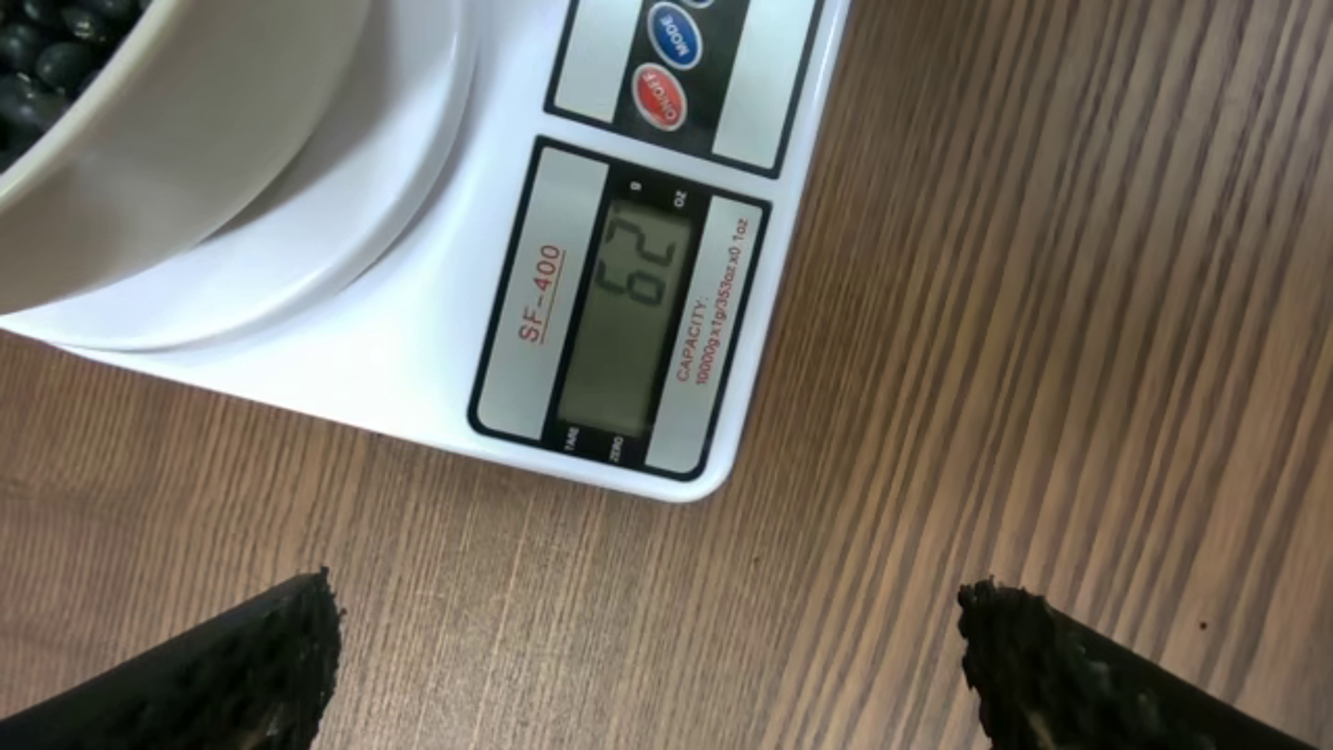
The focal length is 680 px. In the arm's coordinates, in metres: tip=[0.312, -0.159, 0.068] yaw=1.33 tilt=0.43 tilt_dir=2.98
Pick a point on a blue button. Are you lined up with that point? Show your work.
Blue button: at (673, 30)
Going straight down, the gripper lands at: (675, 500)
Error right in the picture ≈ -0.001 m
Error up in the picture ≈ 0.110 m
Picture right, in the arm's axes = (cos(yaw), sin(yaw)) = (cos(1.33), sin(1.33)) = (0.238, 0.971)
Picture up, in the arm's axes = (-sin(yaw), cos(yaw)) = (-0.971, 0.238)
Move = error right × picture right + error up × picture up = -0.001 × (0.238, 0.971) + 0.110 × (-0.971, 0.238) = (-0.107, 0.025) m
Goal = tip + move = (0.312, -0.159) + (-0.107, 0.025) = (0.205, -0.134) m
Distance to move = √((-0.107)² + 0.025²) = 0.110 m
Lined up (within 0.02 m)? 0.110 ≥ 0.02, so no
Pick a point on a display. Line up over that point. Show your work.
Display: at (627, 321)
Going straight down, the gripper lands at: (675, 500)
Error right in the picture ≈ -0.011 m
Error up in the picture ≈ 0.045 m
Picture right, in the arm's axes = (cos(yaw), sin(yaw)) = (cos(1.33), sin(1.33)) = (0.238, 0.971)
Picture up, in the arm's axes = (-sin(yaw), cos(yaw)) = (-0.971, 0.238)
Move = error right × picture right + error up × picture up = -0.011 × (0.238, 0.971) + 0.045 × (-0.971, 0.238) = (-0.046, 0.000) m
Goal = tip + move = (0.312, -0.159) + (-0.046, 0.000) = (0.266, -0.159) m
Distance to move = √((-0.046)² + 0.000²) = 0.046 m
Already lined up (within 0.02 m)? 0.046 ≥ 0.02, so no
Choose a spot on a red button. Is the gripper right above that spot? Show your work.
Red button: at (659, 94)
Going straight down, the gripper lands at: (675, 500)
Error right in the picture ≈ -0.005 m
Error up in the picture ≈ 0.096 m
Picture right, in the arm's axes = (cos(yaw), sin(yaw)) = (cos(1.33), sin(1.33)) = (0.238, 0.971)
Picture up, in the arm's axes = (-sin(yaw), cos(yaw)) = (-0.971, 0.238)
Move = error right × picture right + error up × picture up = -0.005 × (0.238, 0.971) + 0.096 × (-0.971, 0.238) = (-0.094, 0.018) m
Goal = tip + move = (0.312, -0.159) + (-0.094, 0.018) = (0.218, -0.141) m
Distance to move = √((-0.094)² + 0.018²) = 0.096 m
Lined up (within 0.02 m)? 0.096 ≥ 0.02, so no
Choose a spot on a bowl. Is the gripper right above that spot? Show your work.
Bowl: at (192, 121)
Going straight down, the gripper lands at: (675, 500)
Error right in the picture ≈ -0.057 m
Error up in the picture ≈ 0.064 m
Picture right, in the arm's axes = (cos(yaw), sin(yaw)) = (cos(1.33), sin(1.33)) = (0.238, 0.971)
Picture up, in the arm's axes = (-sin(yaw), cos(yaw)) = (-0.971, 0.238)
Move = error right × picture right + error up × picture up = -0.057 × (0.238, 0.971) + 0.064 × (-0.971, 0.238) = (-0.076, -0.040) m
Goal = tip + move = (0.312, -0.159) + (-0.076, -0.040) = (0.236, -0.199) m
Distance to move = √((-0.076)² + (-0.040)²) = 0.086 m
Lined up (within 0.02 m)? 0.086 ≥ 0.02, so no
